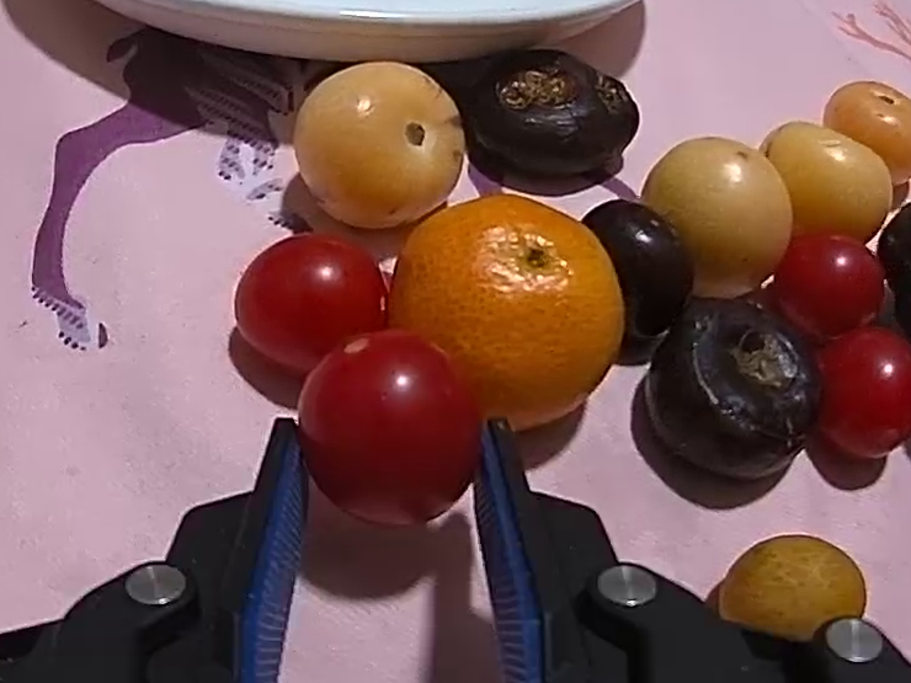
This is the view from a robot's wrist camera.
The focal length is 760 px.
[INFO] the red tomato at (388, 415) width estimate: 2.8 centimetres
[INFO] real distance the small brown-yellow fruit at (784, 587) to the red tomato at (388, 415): 7.9 centimetres
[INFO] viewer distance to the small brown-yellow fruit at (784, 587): 11.2 centimetres
